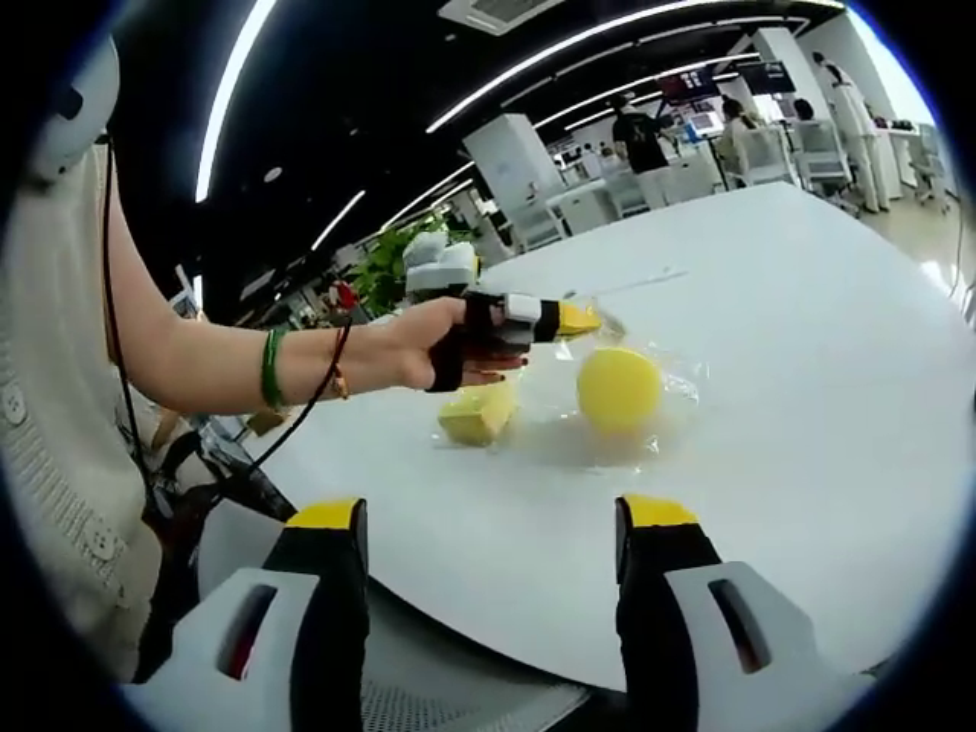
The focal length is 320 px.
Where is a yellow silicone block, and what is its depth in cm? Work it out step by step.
Position in the image: (476, 418)
Opposite edges: (439, 422), (513, 410)
Size in pixels = sqrt((513 - 439)^2 + (422 - 410)^2) = 75 px
Real size ≈ 9.7 cm
Depth = focal length * real size / size in pixels = 320 * 9.7 / 75 = 41.4 cm
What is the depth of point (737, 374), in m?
0.253
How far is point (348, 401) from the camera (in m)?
0.837
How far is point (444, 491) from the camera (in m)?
0.347
